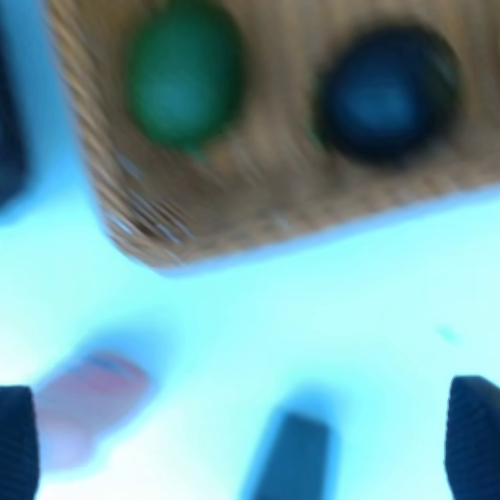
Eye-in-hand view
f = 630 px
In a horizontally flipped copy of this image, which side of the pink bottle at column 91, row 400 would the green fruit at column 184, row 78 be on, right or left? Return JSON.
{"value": "left"}
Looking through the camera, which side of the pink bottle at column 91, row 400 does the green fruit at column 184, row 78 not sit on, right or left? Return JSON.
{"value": "left"}
